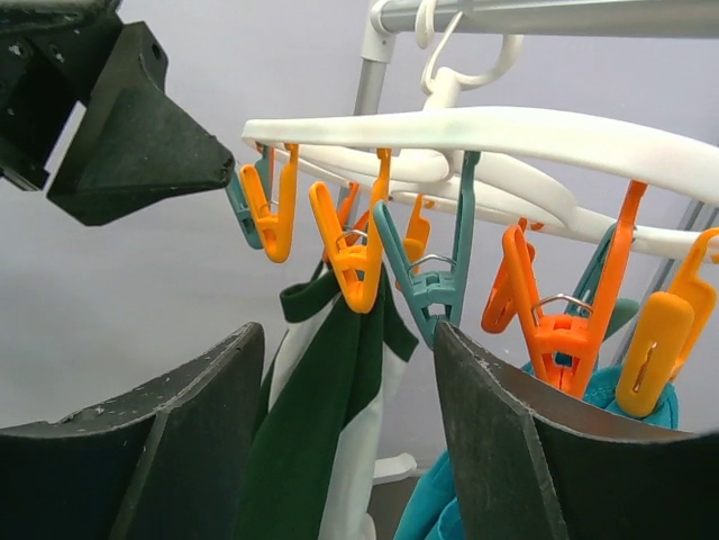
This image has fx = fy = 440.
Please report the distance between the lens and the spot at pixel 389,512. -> 24.3 inches
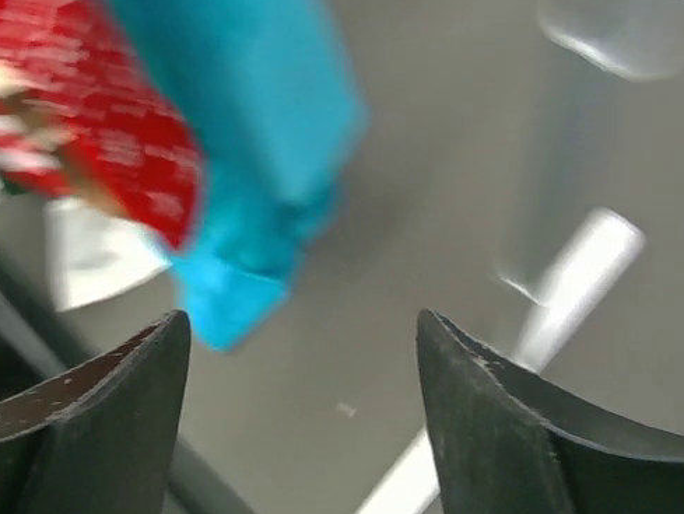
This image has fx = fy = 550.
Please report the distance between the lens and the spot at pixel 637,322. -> 19.3 inches
